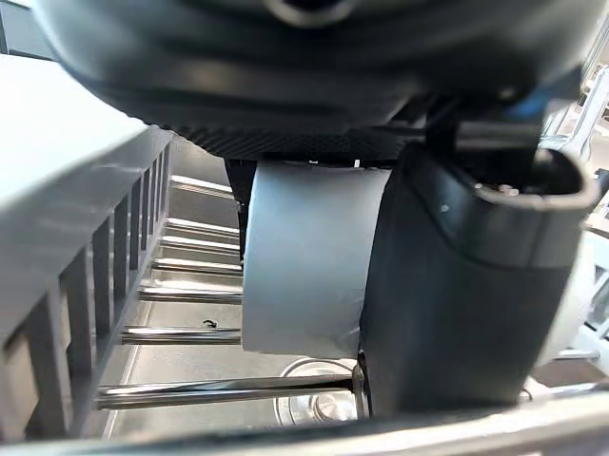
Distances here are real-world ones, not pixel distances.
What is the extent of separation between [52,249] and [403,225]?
10.8 centimetres

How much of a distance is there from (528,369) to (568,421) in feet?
0.056

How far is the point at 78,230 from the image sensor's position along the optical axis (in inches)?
3.79

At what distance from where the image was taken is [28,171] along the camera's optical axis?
3.22 inches

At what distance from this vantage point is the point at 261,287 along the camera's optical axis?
0.077 metres

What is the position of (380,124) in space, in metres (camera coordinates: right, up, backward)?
(0.012, 0.023, -0.056)

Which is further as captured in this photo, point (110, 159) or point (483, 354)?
point (110, 159)

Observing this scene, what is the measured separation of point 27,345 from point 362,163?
0.105 m

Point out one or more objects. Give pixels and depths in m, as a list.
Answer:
- cup [305,256]: 0.076 m

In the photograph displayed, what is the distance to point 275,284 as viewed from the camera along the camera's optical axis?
77mm

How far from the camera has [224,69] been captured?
4.2cm

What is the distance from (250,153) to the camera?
0.081 m

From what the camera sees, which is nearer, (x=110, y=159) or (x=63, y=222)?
(x=63, y=222)

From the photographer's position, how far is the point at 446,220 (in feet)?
0.148

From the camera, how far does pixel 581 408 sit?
0.182 feet

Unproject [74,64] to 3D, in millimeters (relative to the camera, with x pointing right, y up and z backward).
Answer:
(-39, 28, -44)

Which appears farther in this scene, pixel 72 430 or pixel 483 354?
pixel 72 430
